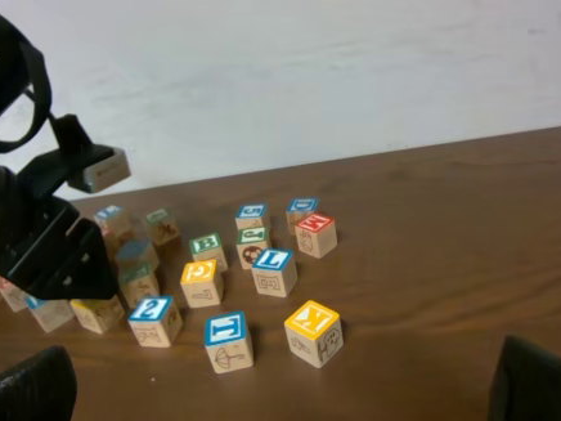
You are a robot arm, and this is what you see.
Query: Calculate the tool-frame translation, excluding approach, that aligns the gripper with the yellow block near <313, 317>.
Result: right 2.5 centimetres, down 11.1 centimetres
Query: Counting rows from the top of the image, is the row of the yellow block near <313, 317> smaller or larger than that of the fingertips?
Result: smaller
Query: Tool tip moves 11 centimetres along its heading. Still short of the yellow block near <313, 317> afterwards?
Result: yep
